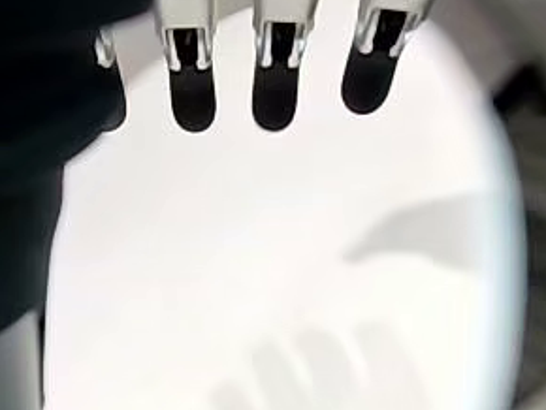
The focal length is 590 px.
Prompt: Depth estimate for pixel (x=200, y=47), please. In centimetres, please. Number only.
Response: 15.5

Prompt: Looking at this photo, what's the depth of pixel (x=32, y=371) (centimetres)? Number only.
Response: 7.8

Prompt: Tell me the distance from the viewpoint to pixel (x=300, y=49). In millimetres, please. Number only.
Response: 170

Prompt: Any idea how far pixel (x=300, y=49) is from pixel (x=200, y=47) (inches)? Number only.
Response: 1.2

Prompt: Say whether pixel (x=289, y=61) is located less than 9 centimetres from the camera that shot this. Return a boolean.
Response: false

